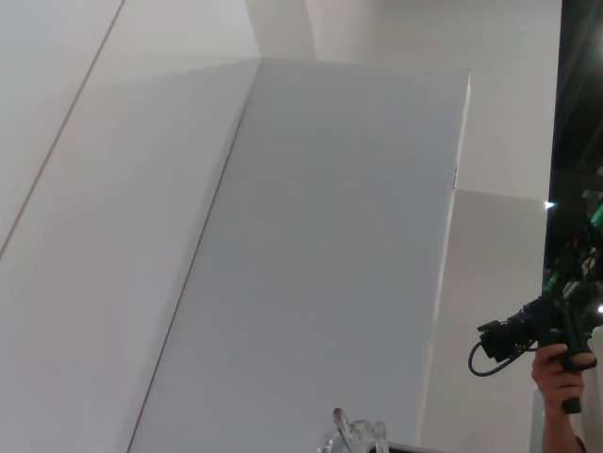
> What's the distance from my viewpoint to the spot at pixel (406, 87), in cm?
102.1 centimetres
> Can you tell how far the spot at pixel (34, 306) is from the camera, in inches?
23.0 inches
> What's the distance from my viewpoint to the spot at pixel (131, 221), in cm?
73.4 centimetres
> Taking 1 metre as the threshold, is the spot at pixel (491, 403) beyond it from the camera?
yes
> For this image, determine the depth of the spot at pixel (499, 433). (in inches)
69.4 inches
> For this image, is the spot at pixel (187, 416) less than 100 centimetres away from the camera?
yes
